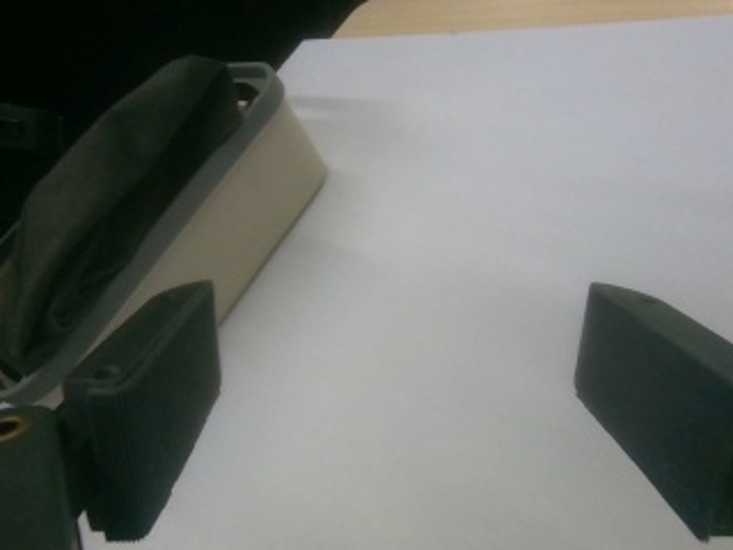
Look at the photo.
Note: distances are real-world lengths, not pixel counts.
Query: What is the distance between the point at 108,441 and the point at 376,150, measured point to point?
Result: 34.5 cm.
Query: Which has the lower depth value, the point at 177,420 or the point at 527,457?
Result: The point at 177,420.
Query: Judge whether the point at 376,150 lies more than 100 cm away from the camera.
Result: No.
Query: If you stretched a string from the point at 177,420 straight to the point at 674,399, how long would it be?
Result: 7.6 cm.
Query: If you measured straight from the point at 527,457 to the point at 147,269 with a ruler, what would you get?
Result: 22.8 cm.
